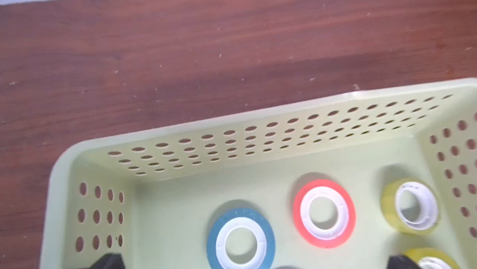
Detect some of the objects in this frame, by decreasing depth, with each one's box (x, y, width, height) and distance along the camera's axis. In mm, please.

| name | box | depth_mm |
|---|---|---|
| yellow tape roll | [381, 179, 58, 56] | 217 |
| red tape roll | [293, 179, 63, 69] | 213 |

